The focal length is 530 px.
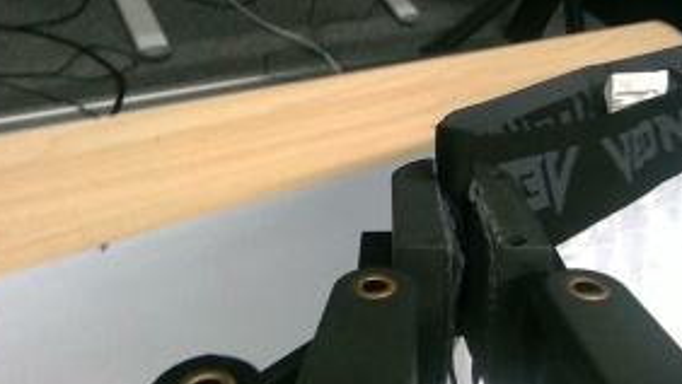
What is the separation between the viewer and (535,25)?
1529 millimetres

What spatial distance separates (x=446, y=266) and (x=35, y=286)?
0.21m

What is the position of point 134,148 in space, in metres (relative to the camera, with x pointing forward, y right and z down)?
(0.314, -0.117, -0.025)

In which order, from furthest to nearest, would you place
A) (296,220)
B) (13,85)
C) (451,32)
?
(451,32) > (13,85) > (296,220)

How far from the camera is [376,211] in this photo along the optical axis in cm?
29.3

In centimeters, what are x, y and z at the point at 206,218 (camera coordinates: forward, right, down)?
(27.2, -6.6, 1.3)

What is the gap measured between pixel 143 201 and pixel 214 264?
0.07 m

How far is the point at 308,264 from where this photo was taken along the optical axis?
266mm

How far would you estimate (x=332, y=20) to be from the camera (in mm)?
1541

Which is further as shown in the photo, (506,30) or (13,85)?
(506,30)

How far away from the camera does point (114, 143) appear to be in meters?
0.31

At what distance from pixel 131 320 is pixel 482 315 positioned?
191 millimetres

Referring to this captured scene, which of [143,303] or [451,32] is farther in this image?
[451,32]

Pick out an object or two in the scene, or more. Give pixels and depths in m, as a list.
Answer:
- small white label [634, 88]: 0.204 m

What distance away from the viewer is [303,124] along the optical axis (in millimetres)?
350

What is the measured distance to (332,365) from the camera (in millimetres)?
62

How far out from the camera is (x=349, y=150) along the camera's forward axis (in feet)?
1.13

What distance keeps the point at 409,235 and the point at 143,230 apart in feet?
0.74
